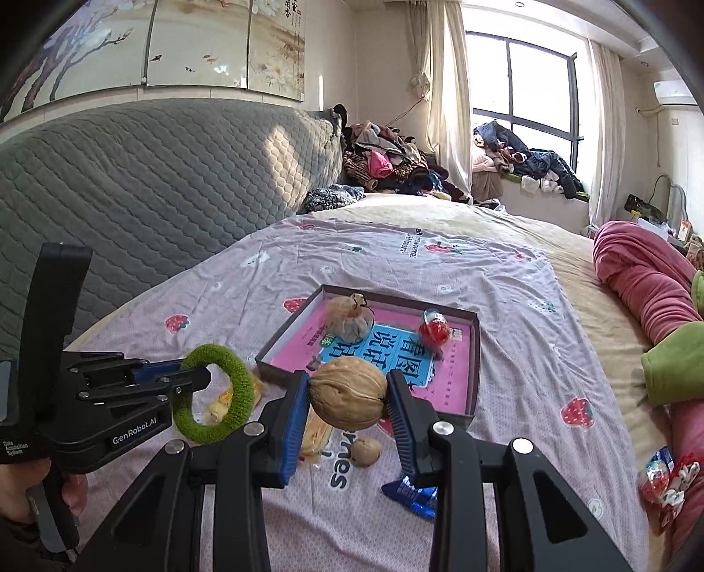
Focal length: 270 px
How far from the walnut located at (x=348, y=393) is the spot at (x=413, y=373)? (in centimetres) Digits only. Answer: 29.4
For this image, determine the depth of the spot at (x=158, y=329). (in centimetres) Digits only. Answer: 44.0
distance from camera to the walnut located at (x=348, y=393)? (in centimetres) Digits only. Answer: 10.4
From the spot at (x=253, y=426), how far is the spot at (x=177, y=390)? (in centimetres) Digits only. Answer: 12.2
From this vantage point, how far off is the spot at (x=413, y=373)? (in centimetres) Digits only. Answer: 37.5
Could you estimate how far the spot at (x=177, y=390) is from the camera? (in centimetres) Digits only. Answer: 15.4
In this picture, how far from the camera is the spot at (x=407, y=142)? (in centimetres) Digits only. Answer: 208.2
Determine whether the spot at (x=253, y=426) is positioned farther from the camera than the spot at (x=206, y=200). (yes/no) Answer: no
